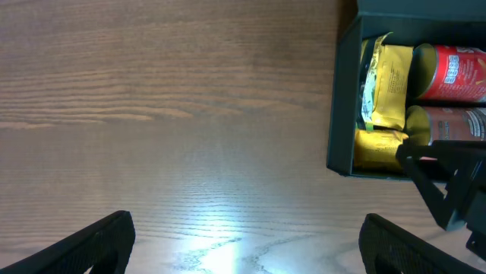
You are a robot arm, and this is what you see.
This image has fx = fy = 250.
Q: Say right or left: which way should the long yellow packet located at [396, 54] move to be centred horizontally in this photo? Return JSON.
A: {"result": "left"}
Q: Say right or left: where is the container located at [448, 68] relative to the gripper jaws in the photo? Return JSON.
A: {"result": "right"}
